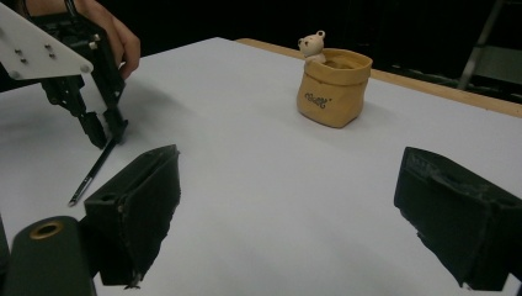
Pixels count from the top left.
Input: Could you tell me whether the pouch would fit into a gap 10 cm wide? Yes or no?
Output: Yes.
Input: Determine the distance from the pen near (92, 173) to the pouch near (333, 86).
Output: Just about 27.6 cm.
